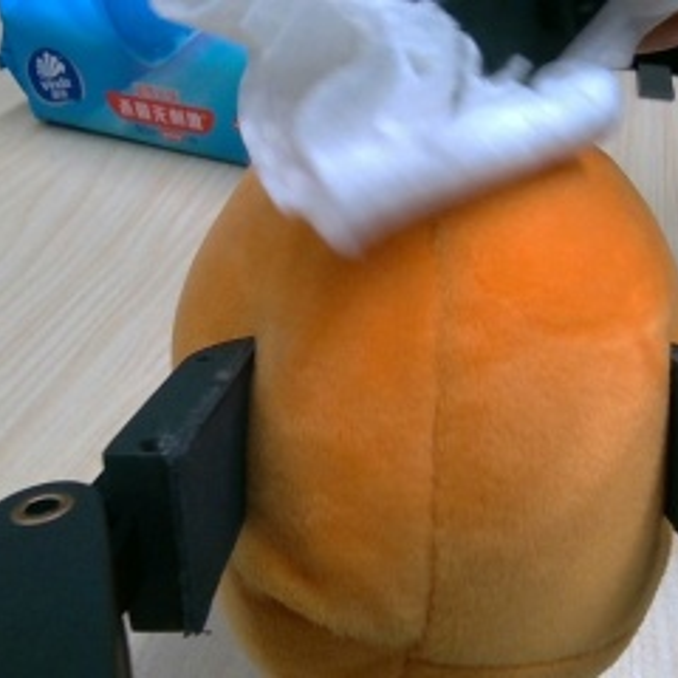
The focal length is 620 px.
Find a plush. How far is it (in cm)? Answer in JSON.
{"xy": [450, 552], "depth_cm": 7.0}
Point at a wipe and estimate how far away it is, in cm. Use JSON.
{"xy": [385, 131], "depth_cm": 7.4}
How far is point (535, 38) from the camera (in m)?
0.083
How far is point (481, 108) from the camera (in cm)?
7.9
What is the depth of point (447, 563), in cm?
7.0
